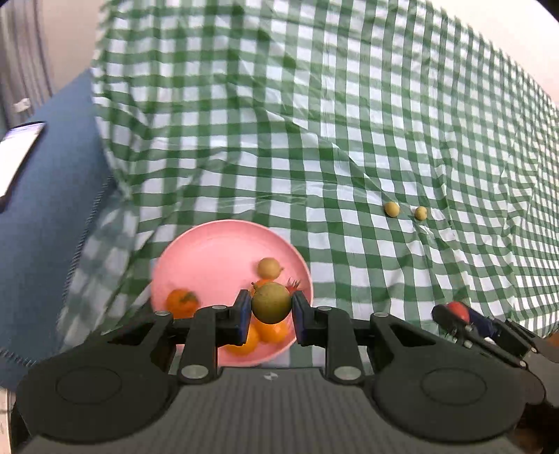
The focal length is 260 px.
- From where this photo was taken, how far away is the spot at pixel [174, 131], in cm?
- Approximately 47.0 centimeters.
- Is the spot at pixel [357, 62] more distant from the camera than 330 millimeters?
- Yep
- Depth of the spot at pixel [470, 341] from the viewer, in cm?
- It's about 13.8 centimeters away.
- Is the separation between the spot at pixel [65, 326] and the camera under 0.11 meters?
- Nope
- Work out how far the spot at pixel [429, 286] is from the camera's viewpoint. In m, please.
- That's 0.358 meters.
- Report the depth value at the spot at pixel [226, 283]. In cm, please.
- 32.4 centimeters from the camera.
